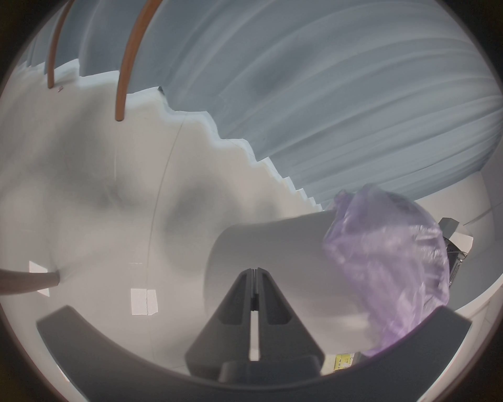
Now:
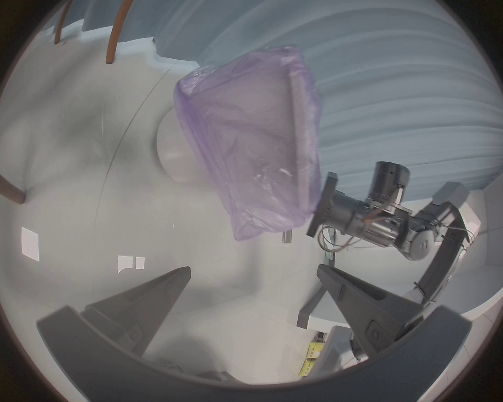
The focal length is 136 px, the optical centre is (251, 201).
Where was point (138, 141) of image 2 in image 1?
[173, 210]
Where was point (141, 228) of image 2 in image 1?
[192, 290]
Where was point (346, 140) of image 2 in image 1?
[349, 167]
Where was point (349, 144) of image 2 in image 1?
[352, 170]
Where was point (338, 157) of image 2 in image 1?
[341, 181]
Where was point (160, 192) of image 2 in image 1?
[202, 254]
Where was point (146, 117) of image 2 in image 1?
[174, 182]
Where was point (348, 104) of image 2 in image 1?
[348, 138]
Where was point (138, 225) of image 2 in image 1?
[188, 287]
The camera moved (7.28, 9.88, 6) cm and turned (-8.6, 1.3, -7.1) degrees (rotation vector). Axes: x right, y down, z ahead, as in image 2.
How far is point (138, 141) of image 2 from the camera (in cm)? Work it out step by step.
Match in image 1: (173, 210)
Lens distortion: too large to triangulate
Depth ≈ 26.5 cm
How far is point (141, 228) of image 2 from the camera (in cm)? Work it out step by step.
Match in image 1: (192, 290)
Lens distortion: too large to triangulate
Depth ≈ 26.4 cm
